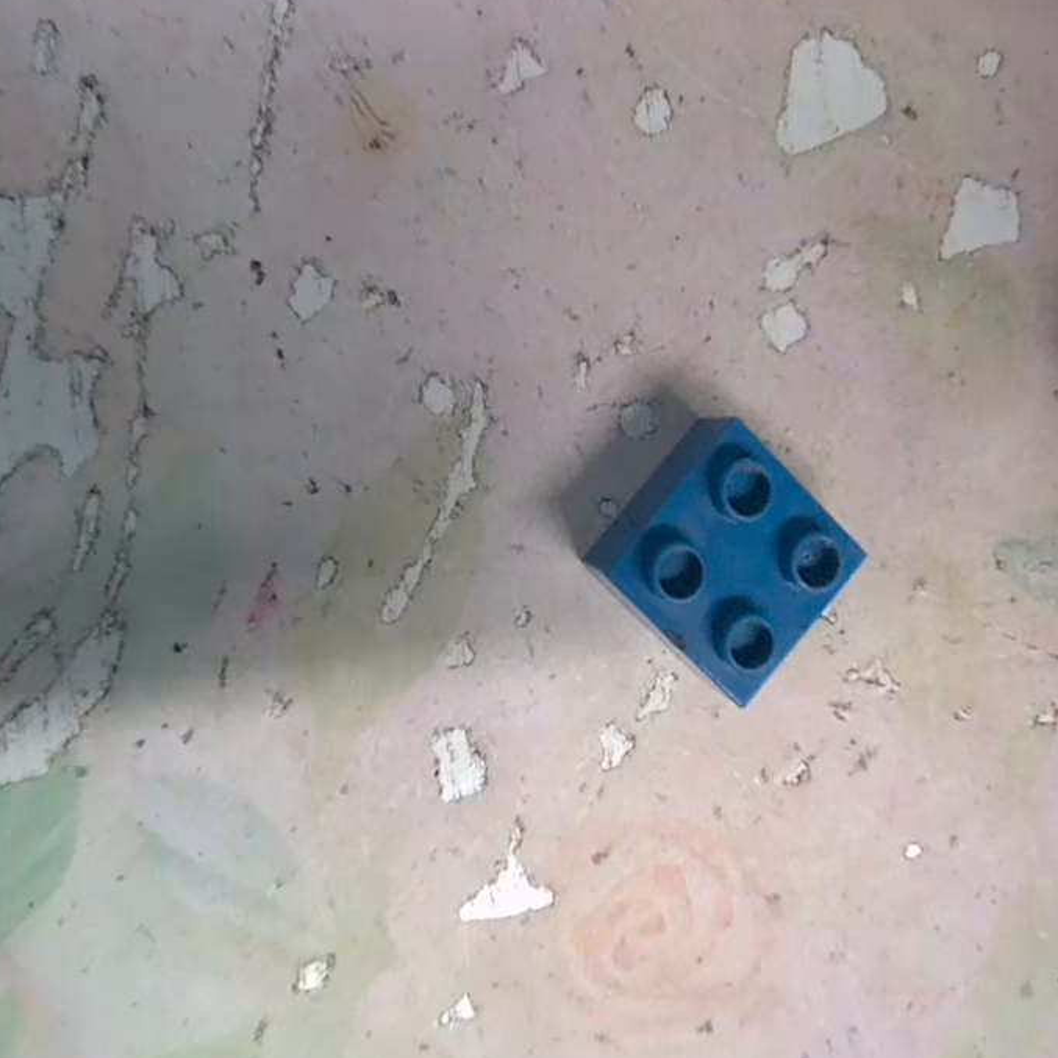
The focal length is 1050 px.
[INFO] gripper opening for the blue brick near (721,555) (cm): 3.4
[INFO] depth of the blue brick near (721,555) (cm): 16.5
